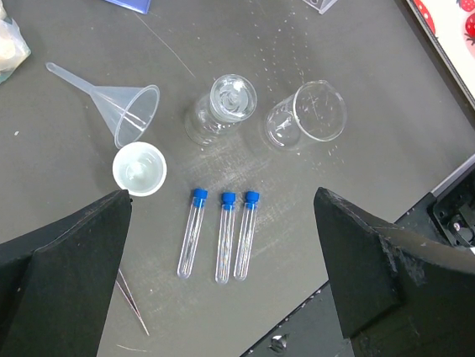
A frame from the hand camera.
To bring the funnel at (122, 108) toward the blue-capped test tube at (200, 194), should the gripper drag it leftward in the image?
no
Turned upside down by a half turn, would the image show the funnel in its right half?
yes
